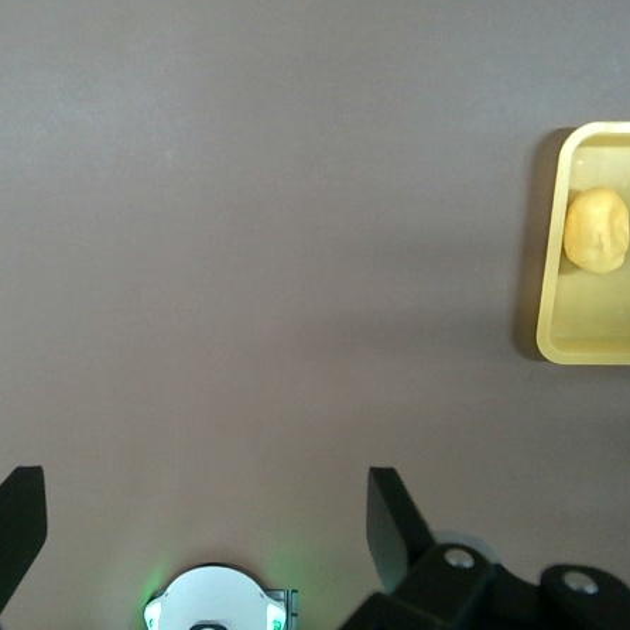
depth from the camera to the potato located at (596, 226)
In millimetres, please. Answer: 562 mm
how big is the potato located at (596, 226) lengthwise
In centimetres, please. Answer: 8.9 cm
